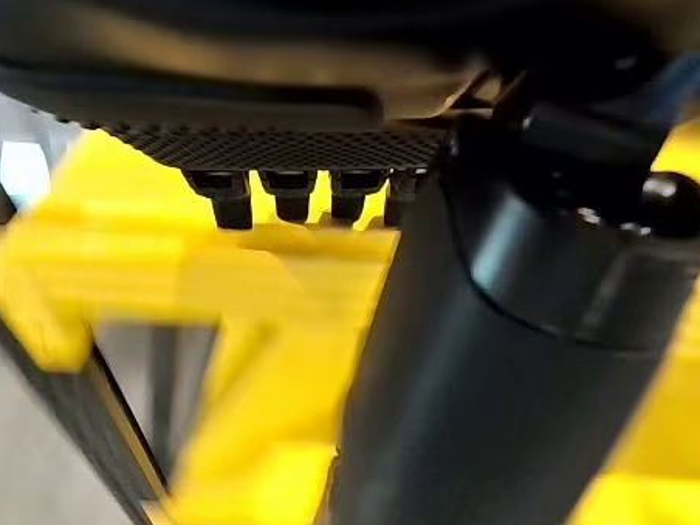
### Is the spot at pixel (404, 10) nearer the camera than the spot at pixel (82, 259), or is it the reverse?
the spot at pixel (404, 10)

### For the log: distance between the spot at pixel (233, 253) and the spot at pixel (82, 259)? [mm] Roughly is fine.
approx. 52 mm

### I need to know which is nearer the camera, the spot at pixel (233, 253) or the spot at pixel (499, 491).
the spot at pixel (499, 491)

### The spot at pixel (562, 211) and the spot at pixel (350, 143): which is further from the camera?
the spot at pixel (350, 143)

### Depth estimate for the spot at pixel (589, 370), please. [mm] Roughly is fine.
approx. 56 mm

